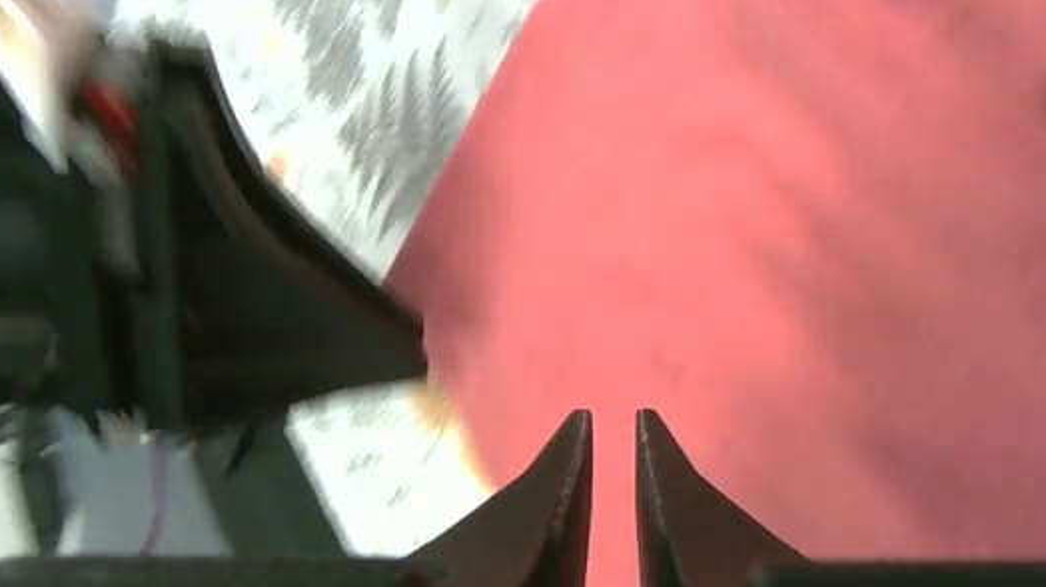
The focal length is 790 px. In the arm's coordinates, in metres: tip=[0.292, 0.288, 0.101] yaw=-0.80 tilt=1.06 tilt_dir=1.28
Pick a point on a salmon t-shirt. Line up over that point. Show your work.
Salmon t-shirt: at (851, 168)
Where the gripper would land: (818, 396)
Gap right in the image ≈ 0.011 m
Gap up in the image ≈ 0.059 m
Image right, in the arm's axes = (cos(yaw), sin(yaw)) = (cos(-0.80), sin(-0.80)) = (0.697, -0.717)
Image up, in the arm's axes = (-sin(yaw), cos(yaw)) = (0.717, 0.697)
Move = gap right × image right + gap up × image up = 0.011 × (0.697, -0.717) + 0.059 × (0.717, 0.697) = (0.050, 0.033) m
New position = tip + move = (0.292, 0.288) + (0.050, 0.033) = (0.342, 0.321) m
Length of the move = √(0.050² + 0.033²) = 0.060 m
Lined up before moving (within 0.02 m)? 0.060 ≥ 0.02, so no
